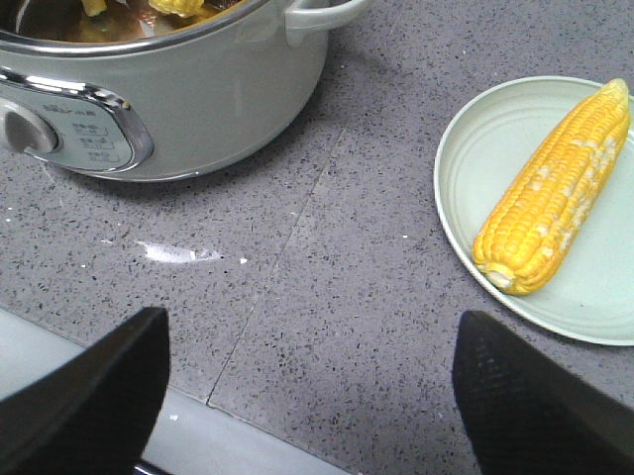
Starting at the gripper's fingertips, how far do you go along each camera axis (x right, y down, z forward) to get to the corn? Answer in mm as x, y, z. 115, -19, 162
